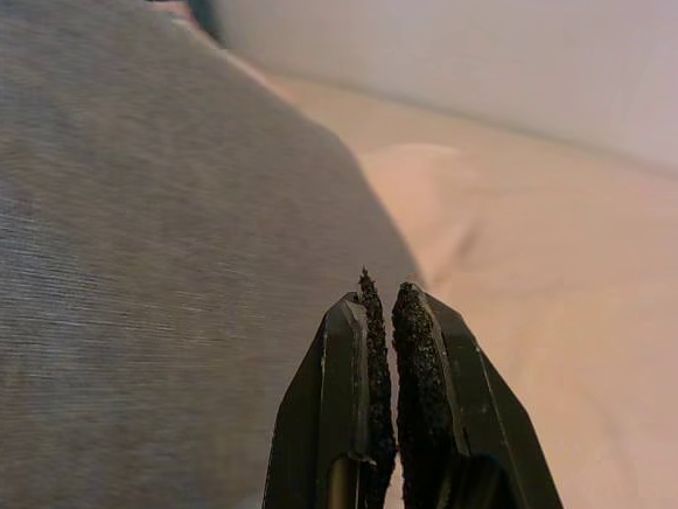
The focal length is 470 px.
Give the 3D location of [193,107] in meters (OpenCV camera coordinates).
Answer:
(-0.047, -0.047, 0.151)

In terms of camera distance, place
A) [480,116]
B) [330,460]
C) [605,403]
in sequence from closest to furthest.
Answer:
[330,460], [605,403], [480,116]

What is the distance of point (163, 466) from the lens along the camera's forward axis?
0.122m

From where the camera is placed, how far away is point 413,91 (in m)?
0.914

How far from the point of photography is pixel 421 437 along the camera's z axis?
74mm

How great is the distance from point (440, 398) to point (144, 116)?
0.121 metres

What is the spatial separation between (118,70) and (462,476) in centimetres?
14.7

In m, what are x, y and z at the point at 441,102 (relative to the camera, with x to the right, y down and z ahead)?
(0.194, -0.289, 0.896)

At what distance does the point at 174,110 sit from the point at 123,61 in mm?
24

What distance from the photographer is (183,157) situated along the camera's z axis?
0.137 meters

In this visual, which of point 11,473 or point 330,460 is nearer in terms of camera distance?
point 330,460

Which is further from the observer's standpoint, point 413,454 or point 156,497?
point 156,497

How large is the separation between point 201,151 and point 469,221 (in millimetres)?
408

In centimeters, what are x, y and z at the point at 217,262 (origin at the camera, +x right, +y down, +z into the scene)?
(-3.5, 0.2, 13.5)

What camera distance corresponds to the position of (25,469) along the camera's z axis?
10.4cm

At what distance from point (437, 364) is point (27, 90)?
12.5cm

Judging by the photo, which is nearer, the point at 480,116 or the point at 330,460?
the point at 330,460

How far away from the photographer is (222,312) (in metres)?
0.131

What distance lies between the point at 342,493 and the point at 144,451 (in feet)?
0.253

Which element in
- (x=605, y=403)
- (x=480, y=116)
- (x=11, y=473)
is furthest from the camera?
(x=480, y=116)

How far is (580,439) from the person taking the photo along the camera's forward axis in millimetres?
437

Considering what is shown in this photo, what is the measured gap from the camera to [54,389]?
11.0 cm

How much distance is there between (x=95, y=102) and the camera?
13.8 centimetres
